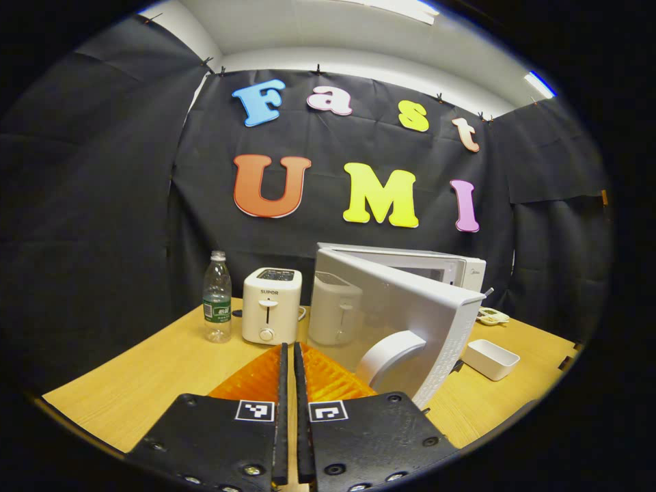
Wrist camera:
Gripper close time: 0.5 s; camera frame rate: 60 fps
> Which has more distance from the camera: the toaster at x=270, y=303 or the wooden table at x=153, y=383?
The toaster.
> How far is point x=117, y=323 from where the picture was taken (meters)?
0.413 meters.
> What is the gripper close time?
0.5 s
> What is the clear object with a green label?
a plastic bottle
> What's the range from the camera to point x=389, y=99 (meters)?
0.869 meters.
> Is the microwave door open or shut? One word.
Open
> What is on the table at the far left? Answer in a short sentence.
It is a plastic bottle.
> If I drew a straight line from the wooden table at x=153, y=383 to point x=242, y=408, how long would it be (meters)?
0.290 meters.
